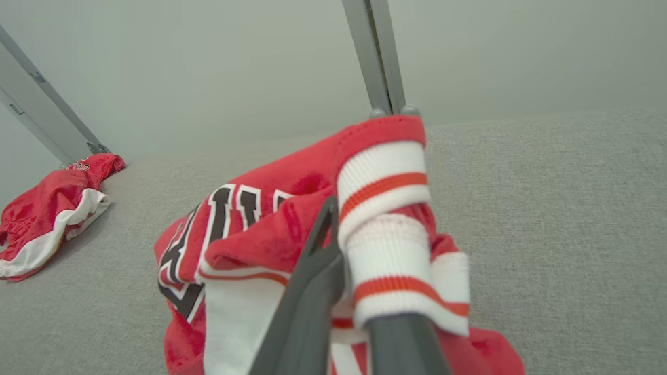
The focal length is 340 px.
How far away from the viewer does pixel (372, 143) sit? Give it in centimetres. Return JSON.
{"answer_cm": 8.6}
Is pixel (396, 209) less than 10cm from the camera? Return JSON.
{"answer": true}
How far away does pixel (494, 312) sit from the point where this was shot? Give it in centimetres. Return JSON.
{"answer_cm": 21.7}
